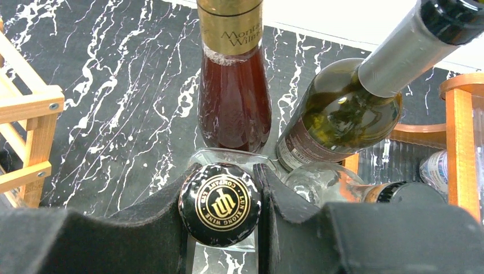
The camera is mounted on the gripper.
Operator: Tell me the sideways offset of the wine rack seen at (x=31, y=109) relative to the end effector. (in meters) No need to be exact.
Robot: left 0.17
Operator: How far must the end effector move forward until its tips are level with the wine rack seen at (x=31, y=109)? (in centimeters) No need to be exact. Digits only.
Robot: 7
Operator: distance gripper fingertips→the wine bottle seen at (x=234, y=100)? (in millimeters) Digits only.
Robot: 42
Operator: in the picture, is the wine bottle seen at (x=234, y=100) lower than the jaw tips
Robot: no
